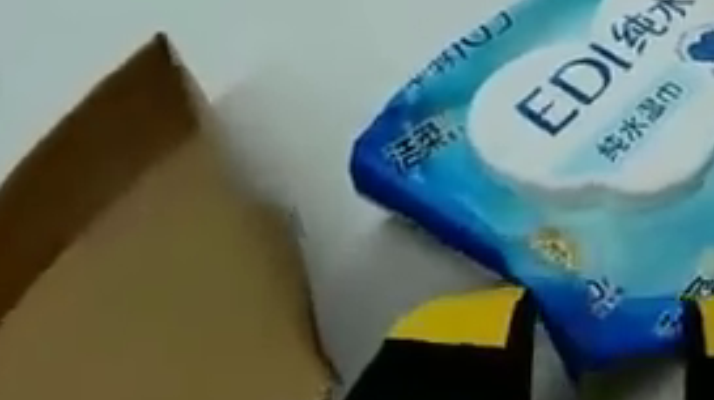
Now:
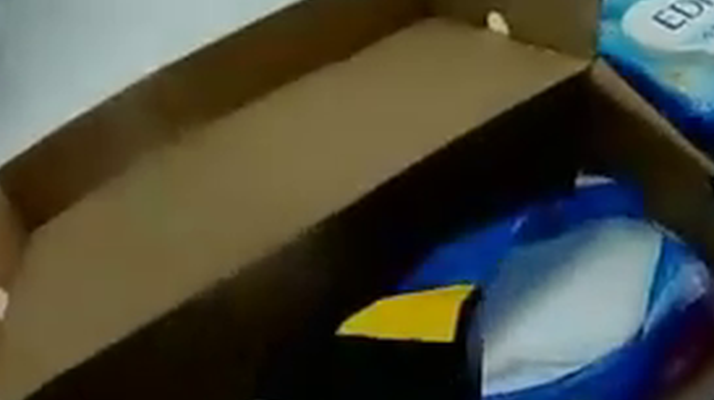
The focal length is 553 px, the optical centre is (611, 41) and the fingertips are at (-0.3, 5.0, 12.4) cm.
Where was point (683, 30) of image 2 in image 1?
[572, 134]
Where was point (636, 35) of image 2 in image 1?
[487, 152]
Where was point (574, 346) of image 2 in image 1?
out of view
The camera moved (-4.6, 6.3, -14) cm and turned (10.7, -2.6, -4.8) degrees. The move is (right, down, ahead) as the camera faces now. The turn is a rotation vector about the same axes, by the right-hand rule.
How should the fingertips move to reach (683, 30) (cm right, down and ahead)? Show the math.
Match in image 1: (572, 134)
Lens distortion: small
Corrected for the turn = (572, 134) rotated by (-10.7, 2.6, 4.8) degrees = (583, 242)
Shift in y = 242 - 30 = 212 px
Pixels from centre = 242 - 41 = 201 px
Depth = (focal length × move down - pixels from centre × move ahead) / shift = (553 × 6.3 - 201 × (-14)) / 212 = (3483.9 - (-2814)) / 212 = 6297.9 / 212 = 29.7 cm
Right of the camera = (x - centre x) × depth / focal length = (683 - 611) × 29.7 / 553 = 3.9 cm
Down from the camera = (y - centre y) × depth / focal length = (30 - 41) × 29.7 / 553 = -0.6 cm
Offset = (right, down, depth) - fingertips = (3.9, -0.6, 29.7) - (-0.3, 5.0, 12.4) = (4.2, -5.6, 17.3) cm
If I closed now, would that point be between the fingertips? no
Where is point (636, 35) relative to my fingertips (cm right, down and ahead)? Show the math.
Match in image 1: (487, 152)
Lens distortion: small
Corrected for the turn = (487, 152) rotated by (-10.7, 2.6, 4.8) degrees = (493, 253)
Shift in y = 253 - 35 = 218 px
Pixels from centre = 253 - 41 = 212 px
Depth = (focal length × move down - pixels from centre × move ahead) / shift = (553 × 6.3 - 212 × (-14)) / 218 = (3483.9 - (-2968)) / 218 = 6451.9 / 218 = 29.6 cm
Right of the camera = (x - centre x) × depth / focal length = (636 - 611) × 29.6 / 553 = 1.3 cm
Down from the camera = (y - centre y) × depth / focal length = (35 - 41) × 29.6 / 553 = -0.3 cm
Offset = (right, down, depth) - fingertips = (1.3, -0.3, 29.6) - (-0.3, 5.0, 12.4) = (1.6, -5.3, 17.2) cm
If I closed now, would that point be between the fingertips? no
